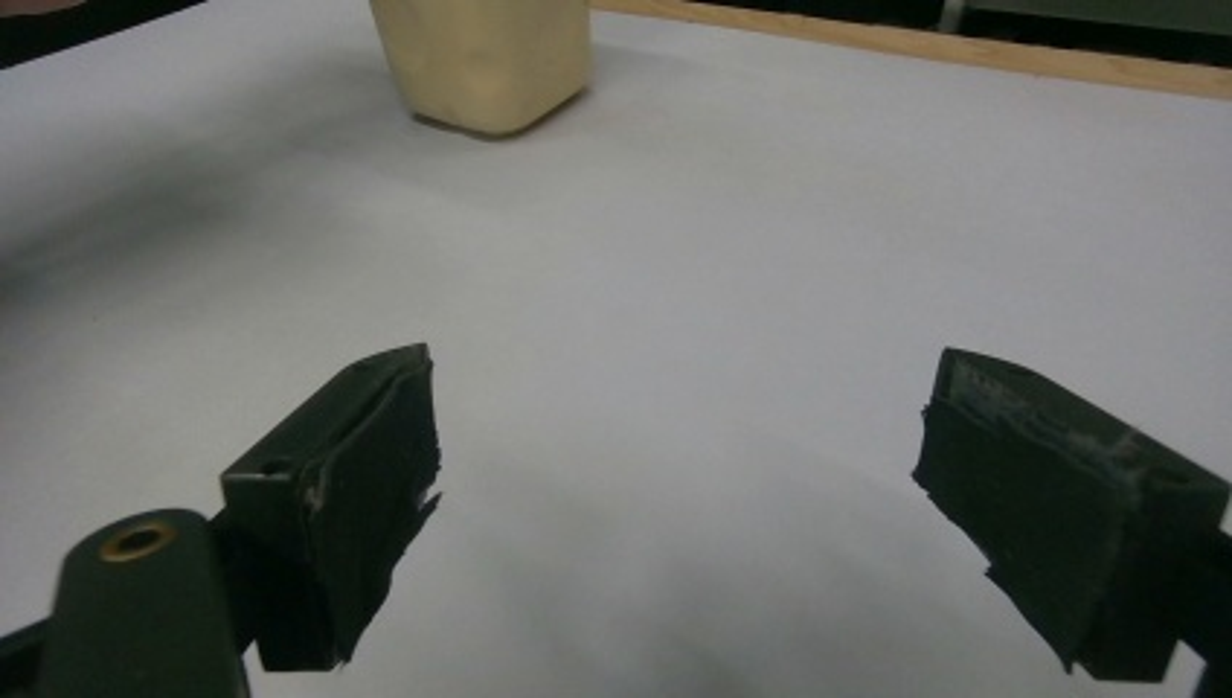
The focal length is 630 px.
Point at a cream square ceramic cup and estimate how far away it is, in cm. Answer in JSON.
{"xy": [489, 56], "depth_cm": 27.5}
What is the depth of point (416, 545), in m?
0.160
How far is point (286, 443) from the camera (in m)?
0.066
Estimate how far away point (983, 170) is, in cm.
26.2
